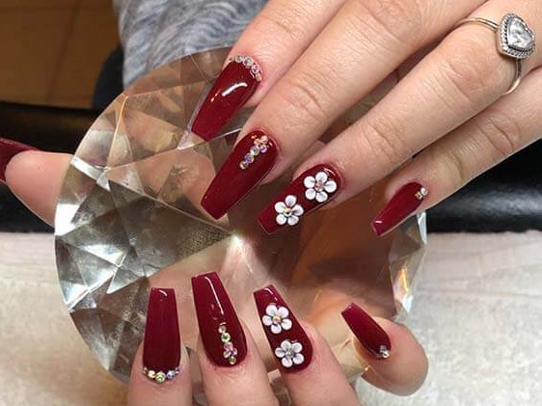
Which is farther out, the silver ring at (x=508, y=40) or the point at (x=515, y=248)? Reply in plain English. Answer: The point at (x=515, y=248) is more distant.
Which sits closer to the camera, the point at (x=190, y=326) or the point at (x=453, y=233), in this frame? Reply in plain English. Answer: The point at (x=190, y=326) is the nearer one.
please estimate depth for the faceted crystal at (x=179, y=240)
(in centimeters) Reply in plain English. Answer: 32.0 centimetres or so.
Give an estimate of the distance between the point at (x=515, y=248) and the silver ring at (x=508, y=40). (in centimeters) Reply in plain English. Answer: About 13.4 centimetres apart.
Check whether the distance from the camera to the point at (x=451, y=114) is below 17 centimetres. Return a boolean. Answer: false
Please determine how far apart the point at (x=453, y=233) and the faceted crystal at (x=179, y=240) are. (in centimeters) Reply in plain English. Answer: About 14.1 centimetres, straight-line.
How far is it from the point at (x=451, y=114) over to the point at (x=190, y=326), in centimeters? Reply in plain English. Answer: approx 9.2 centimetres
